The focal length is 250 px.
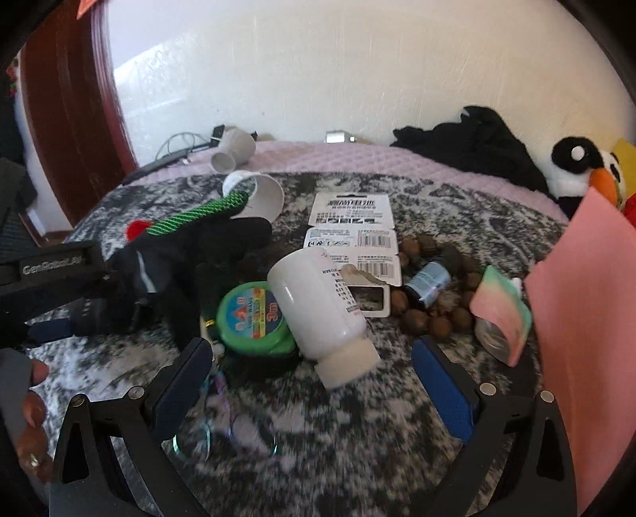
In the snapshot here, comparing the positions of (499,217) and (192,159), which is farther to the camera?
(192,159)

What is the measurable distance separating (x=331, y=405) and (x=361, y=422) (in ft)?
0.07

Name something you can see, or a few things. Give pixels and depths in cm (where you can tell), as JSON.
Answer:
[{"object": "small blue bottle", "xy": [427, 284], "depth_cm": 16.1}, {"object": "pink box", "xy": [584, 318]}, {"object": "pastel pouch", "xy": [503, 314], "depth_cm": 13.8}, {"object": "green tape measure", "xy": [253, 318], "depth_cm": 15.2}]

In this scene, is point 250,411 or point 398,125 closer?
point 250,411

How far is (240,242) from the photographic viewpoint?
7.23 inches

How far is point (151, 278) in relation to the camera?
0.538 feet

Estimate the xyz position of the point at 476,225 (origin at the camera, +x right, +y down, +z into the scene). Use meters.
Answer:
(0.184, -0.050, 0.228)

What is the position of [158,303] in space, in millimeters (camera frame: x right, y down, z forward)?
(-116, 25, 156)

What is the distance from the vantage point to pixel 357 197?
0.831 feet

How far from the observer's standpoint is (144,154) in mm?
553

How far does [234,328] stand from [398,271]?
0.401 feet

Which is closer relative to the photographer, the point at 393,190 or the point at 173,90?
the point at 393,190

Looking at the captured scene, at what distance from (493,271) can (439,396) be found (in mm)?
153

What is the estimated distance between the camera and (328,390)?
0.13 m

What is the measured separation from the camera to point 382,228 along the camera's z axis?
0.21 metres

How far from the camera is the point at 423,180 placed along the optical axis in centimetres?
28.9

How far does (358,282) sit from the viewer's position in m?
0.17
